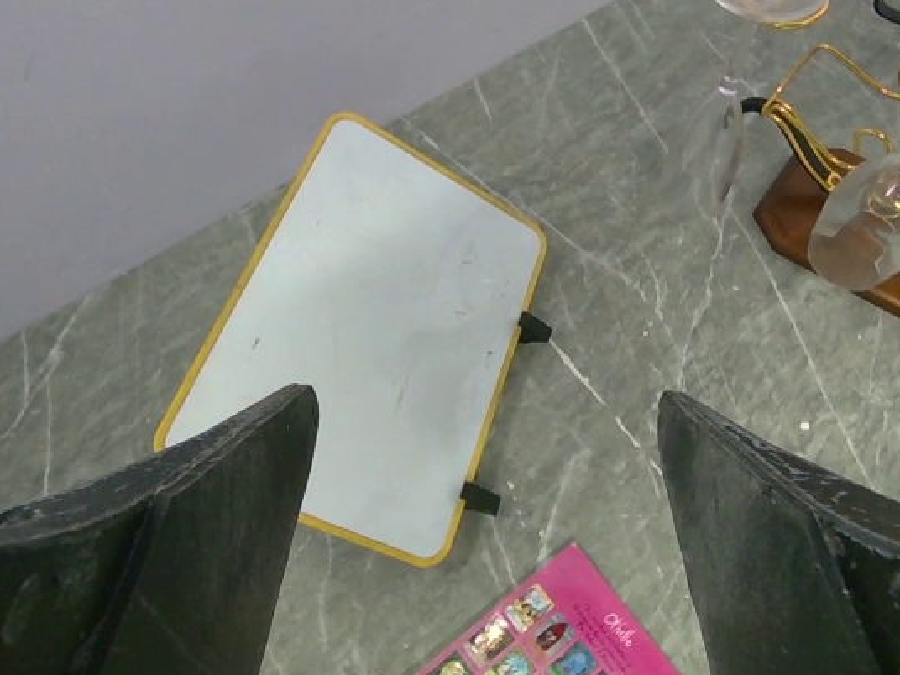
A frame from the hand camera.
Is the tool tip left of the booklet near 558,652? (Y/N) Y
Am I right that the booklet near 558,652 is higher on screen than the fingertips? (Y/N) N.
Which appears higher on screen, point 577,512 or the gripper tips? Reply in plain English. In the photo, the gripper tips appear higher than point 577,512.
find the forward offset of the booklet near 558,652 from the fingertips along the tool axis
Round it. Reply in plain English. I'd say 4cm.
